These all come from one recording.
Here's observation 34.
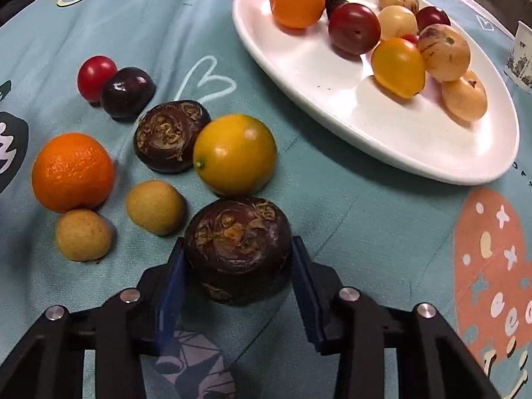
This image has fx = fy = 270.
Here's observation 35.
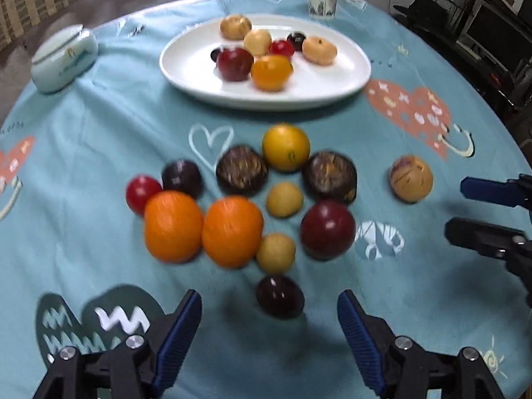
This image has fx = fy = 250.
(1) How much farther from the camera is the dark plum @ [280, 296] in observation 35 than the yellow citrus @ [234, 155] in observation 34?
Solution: 1.1 in.
